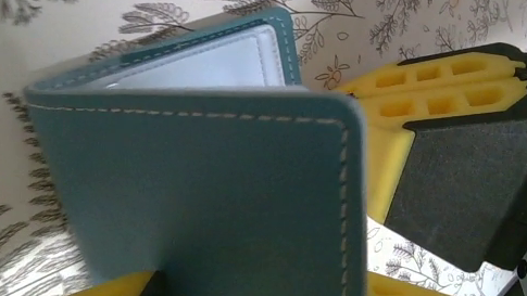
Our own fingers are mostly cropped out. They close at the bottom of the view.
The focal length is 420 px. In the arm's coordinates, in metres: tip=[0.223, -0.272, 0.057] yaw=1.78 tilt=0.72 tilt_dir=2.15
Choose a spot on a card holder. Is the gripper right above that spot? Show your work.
Card holder: pixel (204, 174)
Going straight down, the gripper lands at: (248, 288)
Error right in the picture ≈ -0.016 m
Error up in the picture ≈ 0.032 m
Picture right, in the arm's axes = (cos(yaw), sin(yaw)) = (cos(1.78), sin(1.78)) = (-0.208, 0.978)
Picture up, in the arm's axes = (-sin(yaw), cos(yaw)) = (-0.978, -0.208)
Move = error right · picture right + error up · picture up = -0.016 · (-0.208, 0.978) + 0.032 · (-0.978, -0.208) = (-0.028, -0.022) m
Goal = tip + move = (0.223, -0.272) + (-0.028, -0.022) = (0.195, -0.294) m
Length of the move = √((-0.028)² + (-0.022)²) = 0.036 m
Lined up (within 0.02 m)? 0.036 ≥ 0.02, so no
